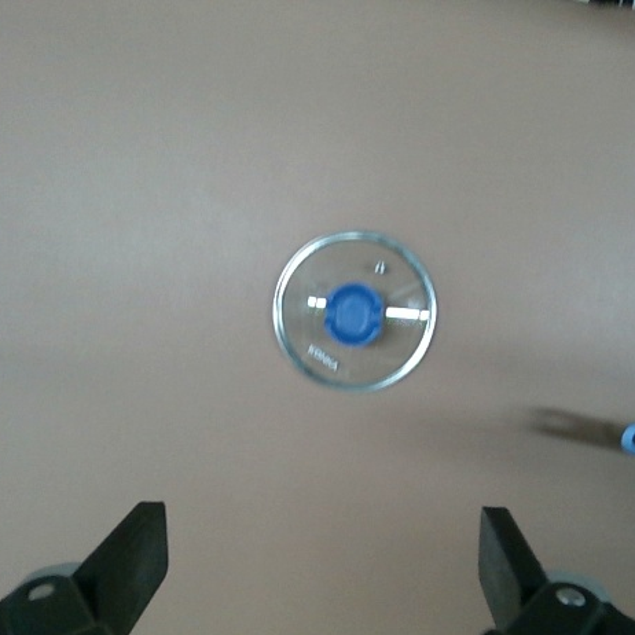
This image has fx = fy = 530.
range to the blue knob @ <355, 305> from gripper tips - 14 in
